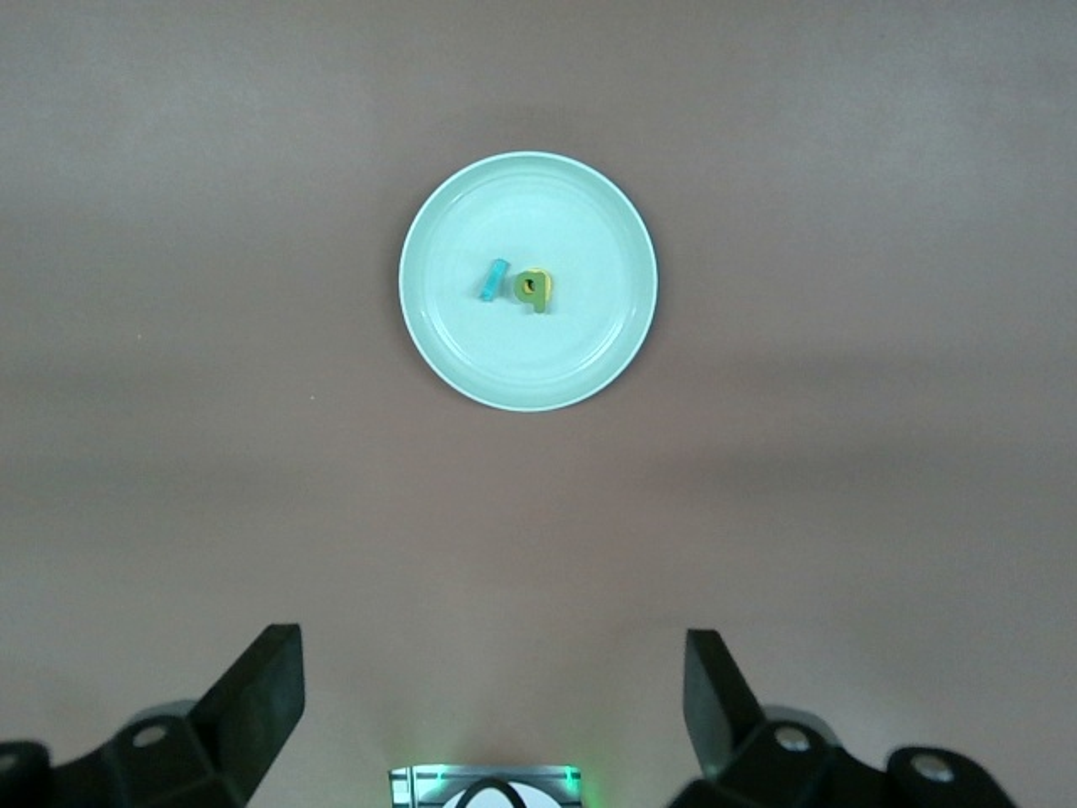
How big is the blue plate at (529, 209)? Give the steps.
Real span ≈ 19.9 cm
Opposite edges: (399, 281), (657, 281)
Span in the image = 657 − 399 = 258 px
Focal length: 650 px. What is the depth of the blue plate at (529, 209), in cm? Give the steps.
Depth = focal length × real span ÷ span in the image = 650 × 19.9 ÷ 258 = 50.1 cm
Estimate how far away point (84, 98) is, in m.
0.481
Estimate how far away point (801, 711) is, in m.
0.648
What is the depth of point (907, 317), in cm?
53.5
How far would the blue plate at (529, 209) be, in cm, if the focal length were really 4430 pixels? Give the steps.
Depth = focal length × real span ÷ span in the image = 4430 × 19.9 ÷ 258 = 341.7 cm
